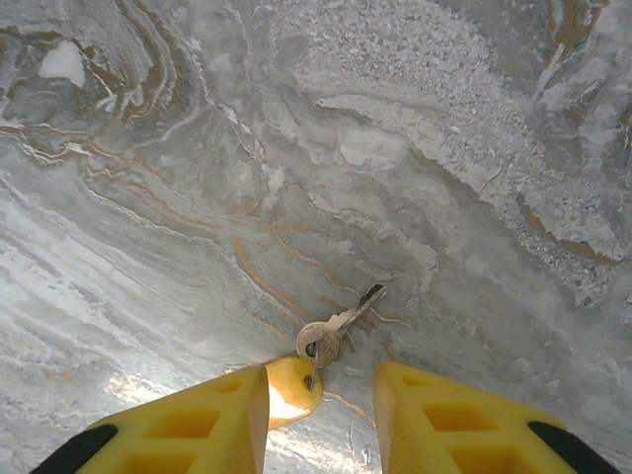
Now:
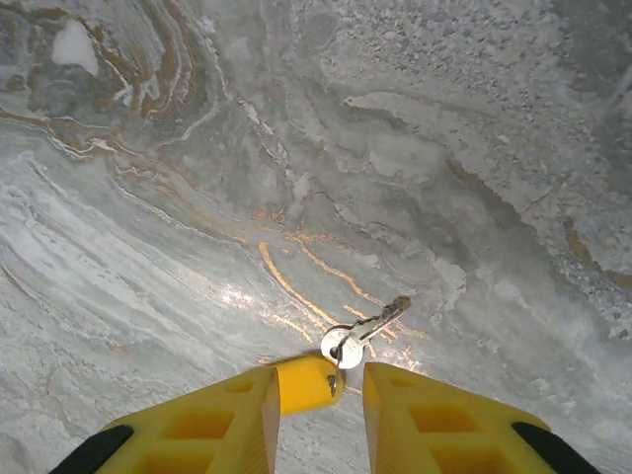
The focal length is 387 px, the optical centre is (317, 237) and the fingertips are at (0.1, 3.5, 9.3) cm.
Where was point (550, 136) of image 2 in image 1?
[492, 126]
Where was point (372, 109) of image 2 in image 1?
[341, 108]
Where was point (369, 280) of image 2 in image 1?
[344, 268]
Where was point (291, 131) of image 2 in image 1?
[268, 130]
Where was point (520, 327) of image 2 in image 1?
[494, 303]
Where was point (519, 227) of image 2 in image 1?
[479, 205]
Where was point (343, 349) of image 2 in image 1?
[320, 346]
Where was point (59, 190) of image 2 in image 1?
[20, 195]
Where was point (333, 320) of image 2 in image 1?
[308, 314]
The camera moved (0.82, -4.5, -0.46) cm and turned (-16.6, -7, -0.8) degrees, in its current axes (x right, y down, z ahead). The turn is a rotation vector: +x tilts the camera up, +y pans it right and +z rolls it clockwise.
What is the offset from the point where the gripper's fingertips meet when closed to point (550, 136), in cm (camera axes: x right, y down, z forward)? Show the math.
Match in image 1: (492, 126)
Lens distortion: small
Without the rotation = (492, 126) rotated by (16.6, 7, 0.8) degrees = (587, -22)
Shift in y = -22 - 136 = -158 px
Pixels from centre = -22 - 237 = -259 px
Depth = (focal length * move down - pixels from centre * move ahead) / shift = (387 * (-4.5) - (-259) * (-0.46)) / (-158) = (-1741.5 - 119.14) / (-158) = -1860.64 / (-158) = 11.8 cm
Right of the camera = (x - centre x) * depth / focal length = (550 - 317) * 11.8 / 387 = 7.1 cm
Down from the camera = (y - centre y) * depth / focal length = (136 - 237) * 11.8 / 387 = -3.1 cm
Offset = (right, down, depth) - fingertips = (7.1, -3.1, 11.8) - (0.1, 3.5, 9.3) = (7.0, -6.6, 2.5) cm
Between the fingers? no
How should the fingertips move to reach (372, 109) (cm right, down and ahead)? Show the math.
Match in image 1: (341, 108)
Lens distortion: small
Without the rotation = (341, 108) rotated by (16.6, 7, 0.8) degrees = (400, -37)
Shift in y = -37 - 109 = -146 px
Pixels from centre = -37 - 237 = -274 px
Depth = (focal length * move down - pixels from centre * move ahead) / shift = (387 * (-4.5) - (-274) * (-0.46)) / (-146) = (-1741.5 - 126.04) / (-146) = -1867.54 / (-146) = 12.8 cm
Right of the camera = (x - centre x) * depth / focal length = (372 - 317) * 12.8 / 387 = 1.8 cm
Down from the camera = (y - centre y) * depth / focal length = (109 - 237) * 12.8 / 387 = -4.2 cm
Offset = (right, down, depth) - fingertips = (1.8, -4.2, 12.8) - (0.1, 3.5, 9.3) = (1.7, -7.7, 3.5) cm
Between the fingers? no
